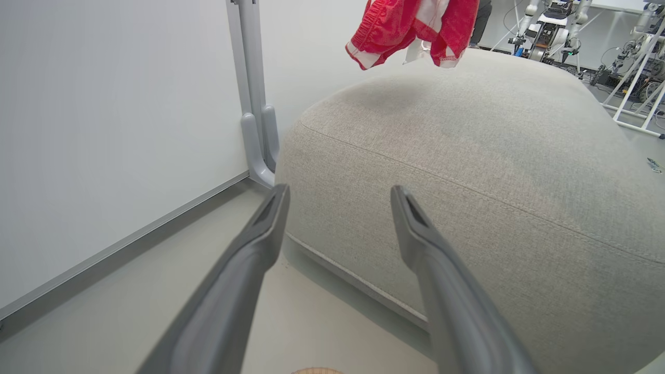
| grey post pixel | (254,104) |
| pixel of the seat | (467,156) |
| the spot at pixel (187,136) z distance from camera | 21 inches |
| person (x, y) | Person not found |
